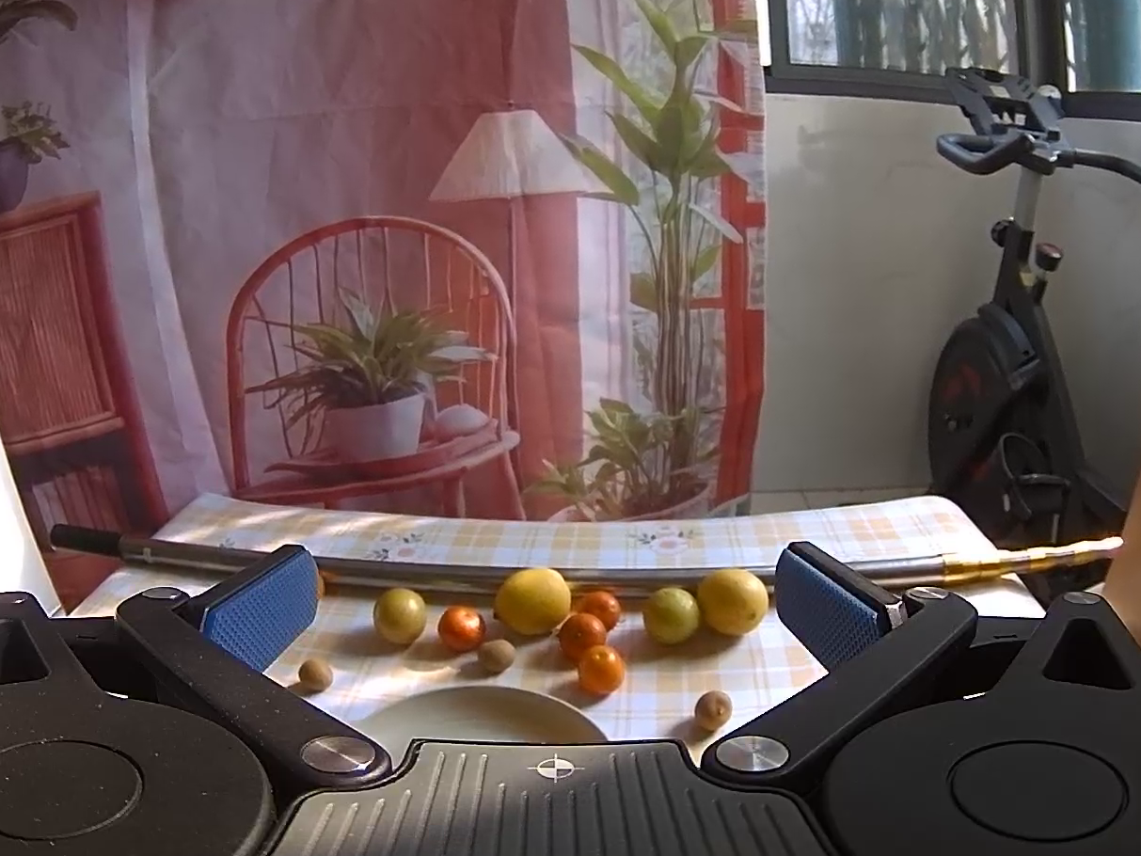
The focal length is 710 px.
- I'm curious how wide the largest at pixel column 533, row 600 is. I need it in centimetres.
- 6.7 cm
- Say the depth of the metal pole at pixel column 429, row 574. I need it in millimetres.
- 626 mm
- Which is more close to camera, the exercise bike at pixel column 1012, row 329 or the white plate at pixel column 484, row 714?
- the white plate
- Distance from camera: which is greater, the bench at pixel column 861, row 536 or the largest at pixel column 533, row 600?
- the bench
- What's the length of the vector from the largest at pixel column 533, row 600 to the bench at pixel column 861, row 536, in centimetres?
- 36.0 cm
